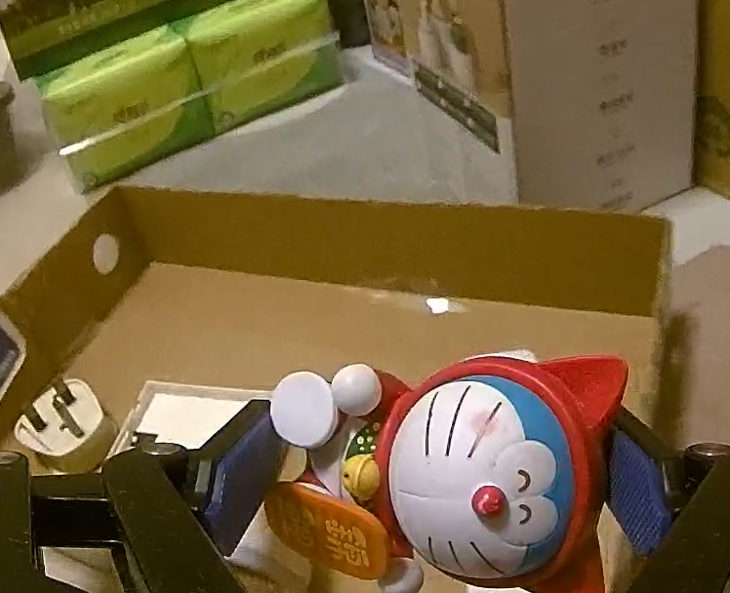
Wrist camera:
From this vantage point, how far off is point (466, 89)? Use centimetres. 38.9 cm.
Is point (416, 453) nearer the camera than point (220, 247), or is it the reverse? Point (416, 453).
If you measured straight from point (466, 89) to point (416, 453) with a ruler, what would you get? Use centimetres. 30.9 cm.
distance camera point (280, 189)
Use centimetres. 53.3 cm.
Of point (482, 277) and point (197, 299), which lies nearer to the camera? Point (482, 277).
